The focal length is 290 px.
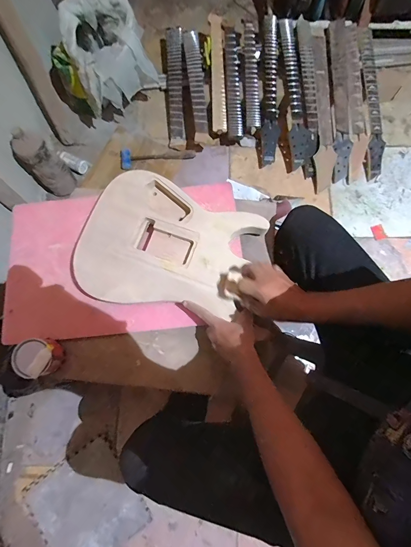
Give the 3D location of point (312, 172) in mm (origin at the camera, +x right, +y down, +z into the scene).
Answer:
(421, -399, 1131)

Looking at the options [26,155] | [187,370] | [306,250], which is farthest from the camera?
[26,155]

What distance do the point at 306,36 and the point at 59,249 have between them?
1284mm

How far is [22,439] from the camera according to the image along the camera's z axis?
93.9 cm

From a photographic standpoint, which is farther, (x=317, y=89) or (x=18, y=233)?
(x=317, y=89)

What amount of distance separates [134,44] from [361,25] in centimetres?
95.5

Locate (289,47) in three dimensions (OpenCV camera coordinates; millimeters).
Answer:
(352, -945, 1196)

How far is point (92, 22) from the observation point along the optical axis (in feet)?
3.178

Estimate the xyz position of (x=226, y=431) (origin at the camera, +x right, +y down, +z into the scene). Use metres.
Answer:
(0.036, 0.280, 0.508)

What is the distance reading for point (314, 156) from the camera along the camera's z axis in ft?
3.662

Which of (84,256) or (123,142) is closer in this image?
(84,256)

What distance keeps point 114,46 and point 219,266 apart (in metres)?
0.922

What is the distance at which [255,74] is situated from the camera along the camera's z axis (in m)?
1.166

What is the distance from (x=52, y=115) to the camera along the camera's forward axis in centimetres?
107.9

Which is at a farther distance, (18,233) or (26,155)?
(26,155)

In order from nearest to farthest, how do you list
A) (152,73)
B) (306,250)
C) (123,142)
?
(306,250), (152,73), (123,142)

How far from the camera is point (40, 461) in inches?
36.40

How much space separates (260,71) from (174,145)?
458 mm

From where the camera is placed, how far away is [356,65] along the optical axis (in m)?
1.158

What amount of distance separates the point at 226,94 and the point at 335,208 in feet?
2.039

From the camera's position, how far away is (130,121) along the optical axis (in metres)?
1.204

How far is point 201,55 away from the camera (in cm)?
119.6

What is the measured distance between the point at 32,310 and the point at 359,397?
655 mm
